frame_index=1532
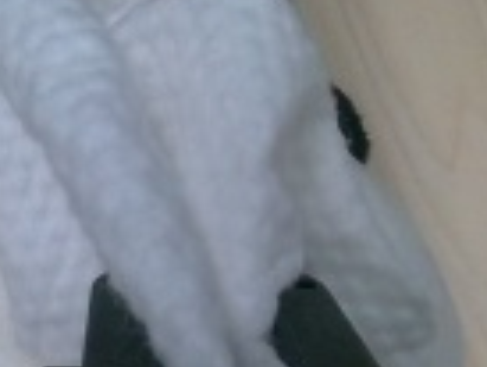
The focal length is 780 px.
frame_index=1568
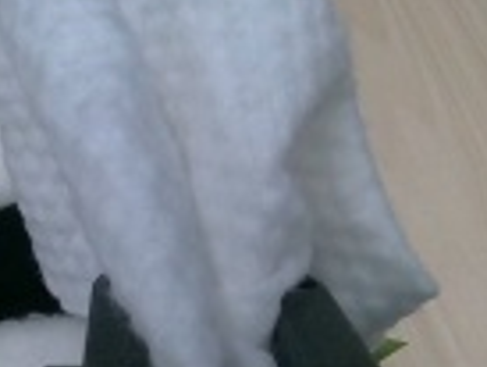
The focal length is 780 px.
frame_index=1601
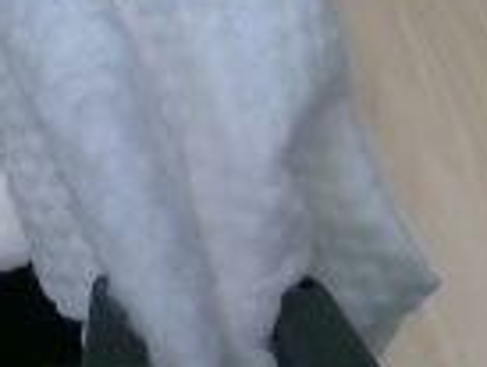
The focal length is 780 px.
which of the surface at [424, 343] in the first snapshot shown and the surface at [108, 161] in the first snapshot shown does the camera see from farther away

the surface at [424, 343] in the first snapshot shown

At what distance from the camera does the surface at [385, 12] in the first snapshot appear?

approx. 27.4 cm

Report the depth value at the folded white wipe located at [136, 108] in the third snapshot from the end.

approx. 9.3 cm

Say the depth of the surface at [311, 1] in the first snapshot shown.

approx. 27.1 cm

